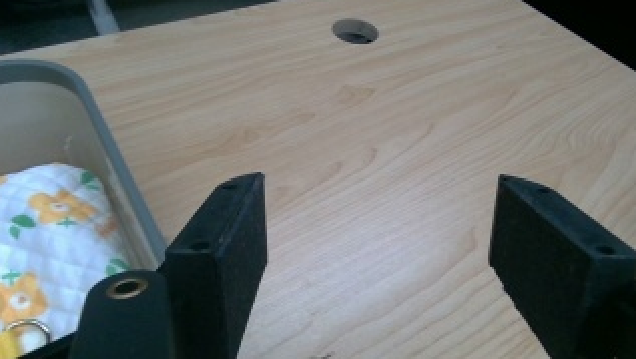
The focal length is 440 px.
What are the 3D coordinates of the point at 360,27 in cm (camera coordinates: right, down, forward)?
(4.5, -16.4, 46.7)

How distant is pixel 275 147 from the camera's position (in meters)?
0.34

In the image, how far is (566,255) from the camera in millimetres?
73

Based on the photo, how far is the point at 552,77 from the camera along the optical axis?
44.1 centimetres

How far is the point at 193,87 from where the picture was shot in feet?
1.23

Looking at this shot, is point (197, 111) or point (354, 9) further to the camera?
point (354, 9)

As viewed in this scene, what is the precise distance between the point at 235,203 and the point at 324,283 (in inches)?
7.45

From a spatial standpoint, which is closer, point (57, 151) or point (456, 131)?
point (57, 151)

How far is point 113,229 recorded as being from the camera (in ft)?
0.81

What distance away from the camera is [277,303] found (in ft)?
0.84

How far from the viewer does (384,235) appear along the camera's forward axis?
0.961ft

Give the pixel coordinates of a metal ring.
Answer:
(31,327)

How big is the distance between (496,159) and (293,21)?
0.25 metres

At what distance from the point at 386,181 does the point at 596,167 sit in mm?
189

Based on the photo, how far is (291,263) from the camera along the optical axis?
0.27m

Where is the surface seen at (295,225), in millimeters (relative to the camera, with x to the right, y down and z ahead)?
(-15, 31, 292)

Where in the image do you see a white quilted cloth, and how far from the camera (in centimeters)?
[11, 233], 22.5 centimeters

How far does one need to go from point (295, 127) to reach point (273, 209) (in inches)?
3.33

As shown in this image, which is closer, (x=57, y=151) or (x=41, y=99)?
(x=41, y=99)
